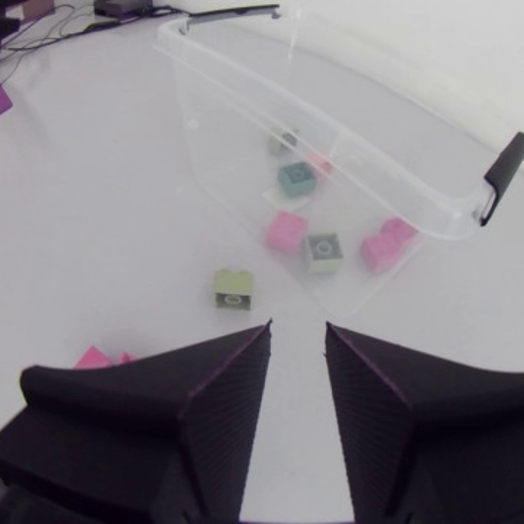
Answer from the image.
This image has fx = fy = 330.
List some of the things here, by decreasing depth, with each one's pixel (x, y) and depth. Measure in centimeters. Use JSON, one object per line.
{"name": "small green object", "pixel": [232, 288], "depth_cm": 25.2}
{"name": "teal toy block", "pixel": [274, 144], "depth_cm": 21.1}
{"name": "pink toy block", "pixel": [92, 358], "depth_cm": 19.6}
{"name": "pink toy block", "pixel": [320, 165], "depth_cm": 17.3}
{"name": "clear plastic bin", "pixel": [306, 117], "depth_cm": 15.6}

